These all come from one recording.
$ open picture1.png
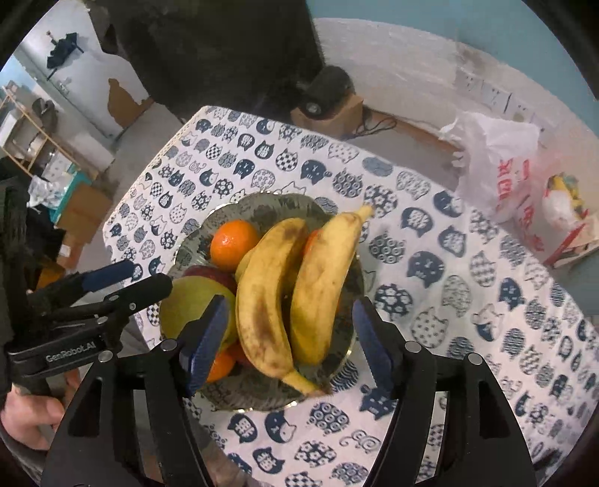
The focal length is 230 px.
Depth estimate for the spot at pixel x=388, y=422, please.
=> Roughly 165 mm.
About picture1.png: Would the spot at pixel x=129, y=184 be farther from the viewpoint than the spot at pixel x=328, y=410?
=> Yes.
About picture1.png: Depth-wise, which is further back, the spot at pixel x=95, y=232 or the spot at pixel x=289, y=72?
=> The spot at pixel x=95, y=232.
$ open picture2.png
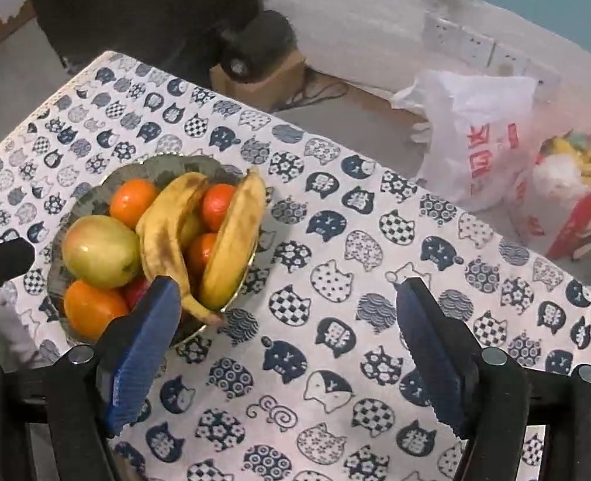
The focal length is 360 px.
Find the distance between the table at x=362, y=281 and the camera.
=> Roughly 348 mm.
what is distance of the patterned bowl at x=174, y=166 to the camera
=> Roughly 406 mm.
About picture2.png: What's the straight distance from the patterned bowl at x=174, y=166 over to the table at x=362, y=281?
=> Roughly 251 mm.
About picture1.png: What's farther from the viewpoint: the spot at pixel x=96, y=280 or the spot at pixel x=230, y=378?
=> The spot at pixel x=230, y=378.
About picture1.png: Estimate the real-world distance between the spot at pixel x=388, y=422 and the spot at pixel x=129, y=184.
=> Roughly 1704 mm.
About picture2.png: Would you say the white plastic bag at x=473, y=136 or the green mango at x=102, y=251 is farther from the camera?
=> The white plastic bag.
